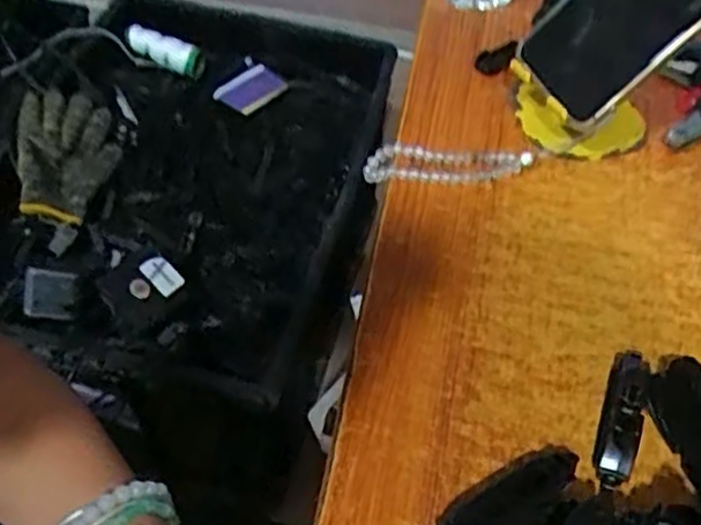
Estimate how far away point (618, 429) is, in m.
0.391
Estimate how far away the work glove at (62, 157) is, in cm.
92.4
